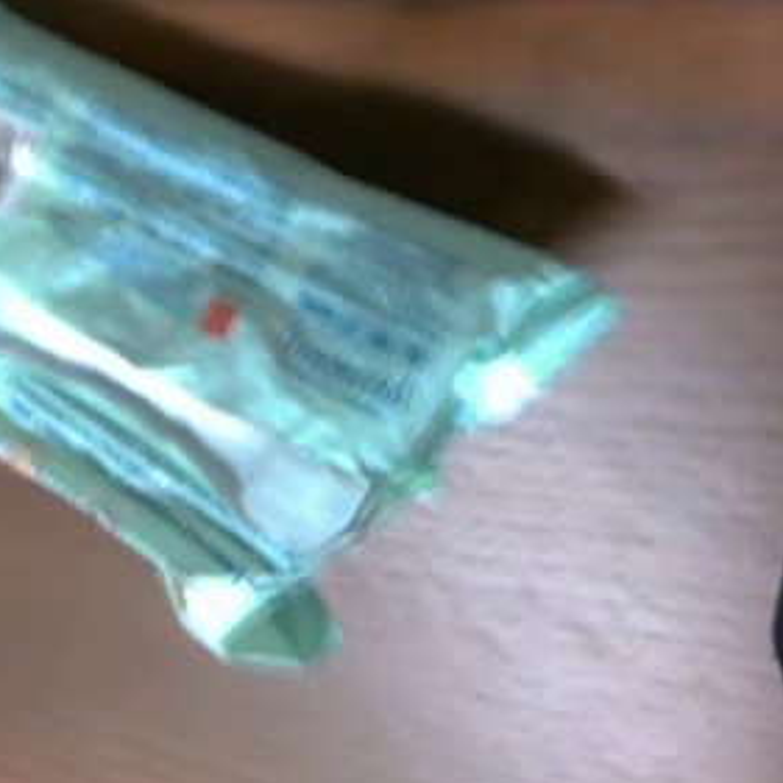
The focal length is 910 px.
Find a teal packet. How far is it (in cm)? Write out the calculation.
Pixel: (221, 335)
Edges: (90, 515), (268, 140)
Apparent size = √((268 - 90)² + (515 - 140)²) = 415 px
Real size ≈ 6.4 cm
Depth = focal length × real size / apparent size = 910 × 6.4 / 415 = 14.0 cm
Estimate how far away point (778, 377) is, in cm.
13.2
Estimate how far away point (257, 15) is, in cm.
14.5
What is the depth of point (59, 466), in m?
0.142
